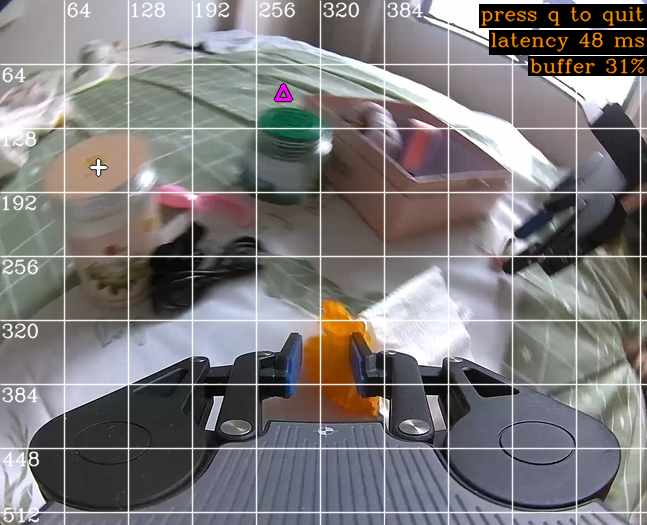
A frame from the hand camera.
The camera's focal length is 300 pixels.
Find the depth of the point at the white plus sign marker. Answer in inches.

approx. 5.1 inches

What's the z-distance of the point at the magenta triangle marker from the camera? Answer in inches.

approx. 19.4 inches

